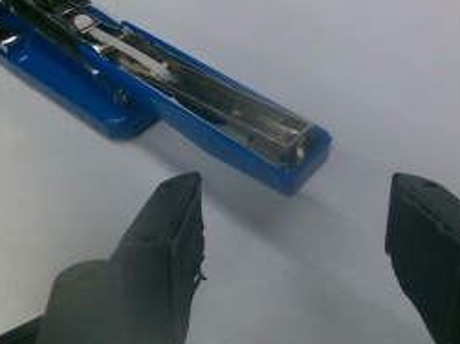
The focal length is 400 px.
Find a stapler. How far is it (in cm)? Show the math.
Position in the image: (127, 81)
Edge pixels: (107, 136), (160, 40)
Span in pixels = √((160 − 107)² + (136 − 40)²) = 110 px
Actual span ≈ 4.7 cm
Distance = focal length × actual span ÷ span in pixels = 400 × 4.7 ÷ 110 = 17.1 cm
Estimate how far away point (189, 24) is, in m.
0.230
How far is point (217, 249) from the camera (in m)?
0.147
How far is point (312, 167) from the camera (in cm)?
13.1
